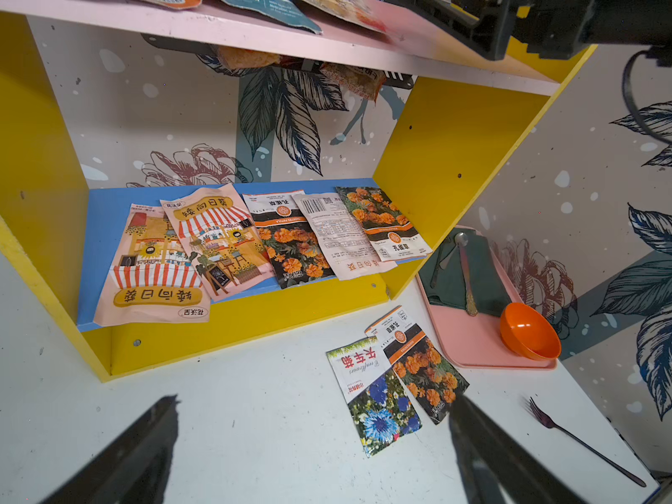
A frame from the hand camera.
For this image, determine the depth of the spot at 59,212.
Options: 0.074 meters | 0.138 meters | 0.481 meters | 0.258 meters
0.258 meters
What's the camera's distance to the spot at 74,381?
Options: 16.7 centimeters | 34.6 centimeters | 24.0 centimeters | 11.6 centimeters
34.6 centimeters
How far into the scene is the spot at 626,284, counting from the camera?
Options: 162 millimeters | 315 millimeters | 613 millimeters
613 millimeters
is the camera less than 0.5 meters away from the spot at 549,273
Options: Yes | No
No
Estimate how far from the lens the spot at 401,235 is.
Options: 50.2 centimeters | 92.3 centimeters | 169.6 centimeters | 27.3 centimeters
50.2 centimeters
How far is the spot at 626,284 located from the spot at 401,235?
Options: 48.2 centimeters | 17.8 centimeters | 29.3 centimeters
48.2 centimeters
